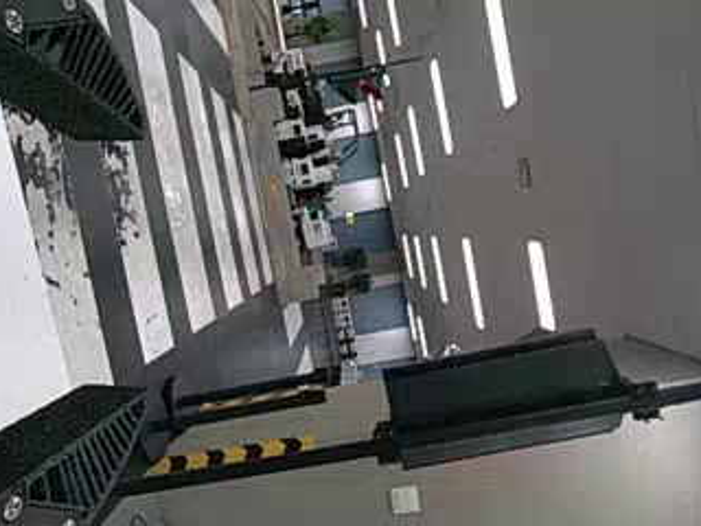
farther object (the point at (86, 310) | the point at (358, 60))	the point at (358, 60)
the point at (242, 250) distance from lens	4.9 m
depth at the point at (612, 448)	2.3 m
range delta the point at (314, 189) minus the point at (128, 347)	8.5 m
